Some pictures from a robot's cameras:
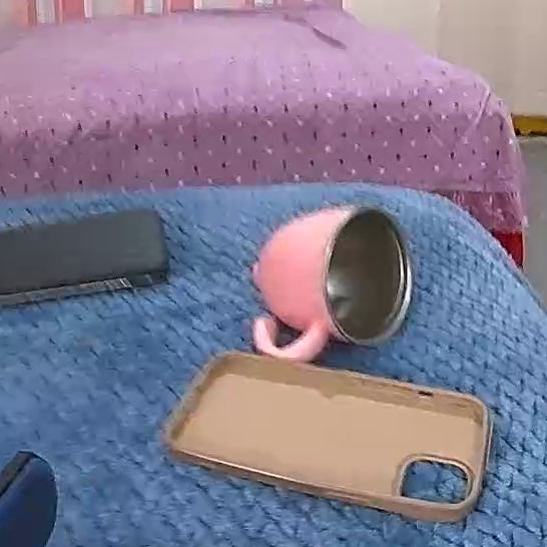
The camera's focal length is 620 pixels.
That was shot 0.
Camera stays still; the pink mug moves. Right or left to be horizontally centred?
left

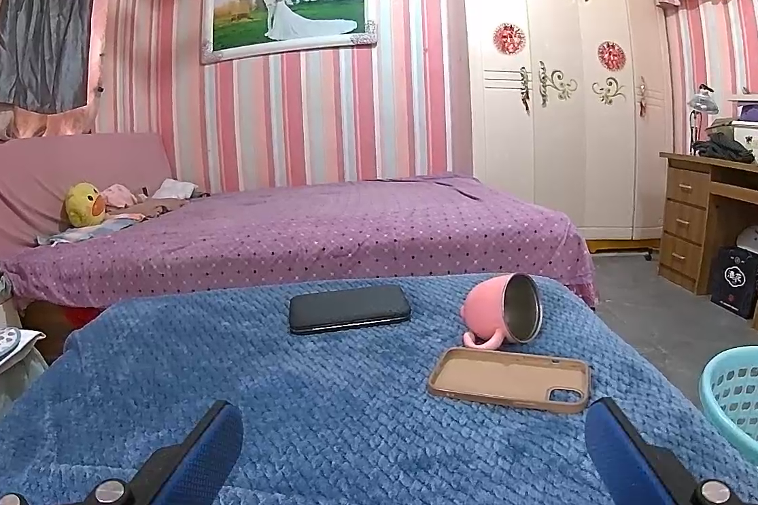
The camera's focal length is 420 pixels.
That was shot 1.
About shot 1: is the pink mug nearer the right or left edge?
right

